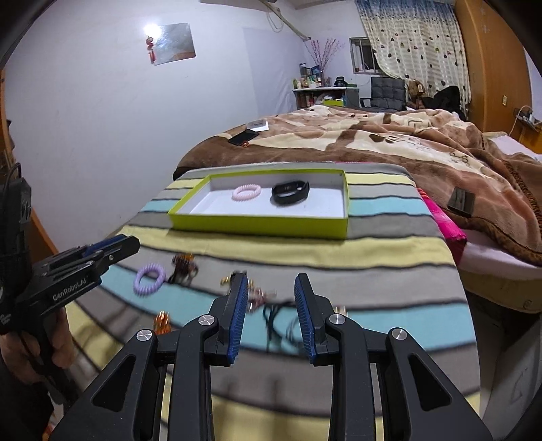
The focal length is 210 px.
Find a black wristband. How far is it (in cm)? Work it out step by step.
Position in the image: (287, 193)
Opposite edges: (272, 196), (309, 189)
Size in the image = √((309 - 272)² + (196 - 189)²) = 38 px
Real size ≈ 6.3 cm
Distance from the camera = focal length × real size / size in the image = 210 × 6.3 / 38 = 34.8 cm
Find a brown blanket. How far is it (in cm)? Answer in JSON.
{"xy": [439, 153], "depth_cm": 59.0}
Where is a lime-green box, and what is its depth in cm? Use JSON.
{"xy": [207, 207], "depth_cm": 37.8}
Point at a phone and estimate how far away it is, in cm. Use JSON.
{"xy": [247, 135], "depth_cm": 97.4}
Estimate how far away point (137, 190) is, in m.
1.358
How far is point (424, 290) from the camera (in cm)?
16.8
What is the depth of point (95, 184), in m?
1.078
